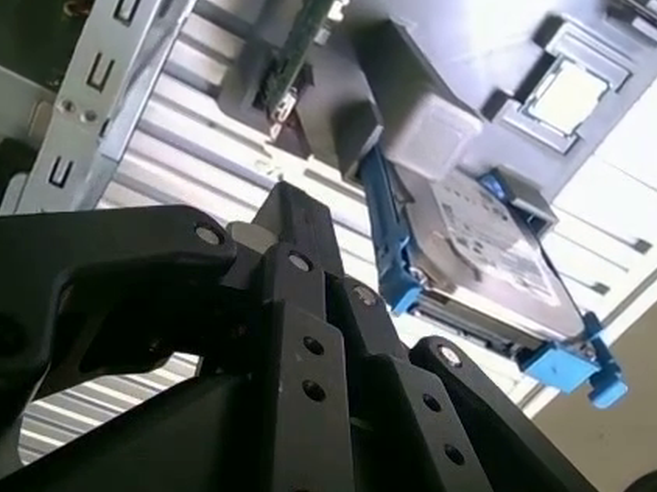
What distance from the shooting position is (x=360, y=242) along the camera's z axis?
0.418 m

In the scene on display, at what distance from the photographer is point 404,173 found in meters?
0.324

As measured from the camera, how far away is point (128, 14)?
0.168 meters

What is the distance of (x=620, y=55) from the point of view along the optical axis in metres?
0.348

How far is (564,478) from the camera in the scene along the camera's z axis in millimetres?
96

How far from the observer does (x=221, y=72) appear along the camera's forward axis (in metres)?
0.349

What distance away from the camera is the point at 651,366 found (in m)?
1.642

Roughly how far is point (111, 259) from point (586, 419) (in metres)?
1.852

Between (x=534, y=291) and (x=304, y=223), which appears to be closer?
(x=304, y=223)

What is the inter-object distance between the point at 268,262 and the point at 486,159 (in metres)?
0.291

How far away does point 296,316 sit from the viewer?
3.85 inches

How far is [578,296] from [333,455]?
0.422 meters

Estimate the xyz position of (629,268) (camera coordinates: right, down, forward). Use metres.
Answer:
(0.208, 0.016, 0.445)

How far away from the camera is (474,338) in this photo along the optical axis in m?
0.268

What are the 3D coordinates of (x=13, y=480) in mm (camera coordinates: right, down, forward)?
(-31, 23, 58)

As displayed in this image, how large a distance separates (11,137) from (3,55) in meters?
0.027

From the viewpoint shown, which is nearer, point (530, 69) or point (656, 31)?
point (656, 31)

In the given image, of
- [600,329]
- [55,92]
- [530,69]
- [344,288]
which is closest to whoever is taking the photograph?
[344,288]

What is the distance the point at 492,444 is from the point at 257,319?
0.044 metres

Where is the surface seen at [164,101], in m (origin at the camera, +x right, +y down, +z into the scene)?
(-0.097, -0.085, 0.355)

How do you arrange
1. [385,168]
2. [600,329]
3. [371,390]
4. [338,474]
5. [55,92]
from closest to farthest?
[338,474]
[371,390]
[55,92]
[600,329]
[385,168]

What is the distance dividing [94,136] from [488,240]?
199 mm

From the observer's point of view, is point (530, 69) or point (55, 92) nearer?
point (55, 92)
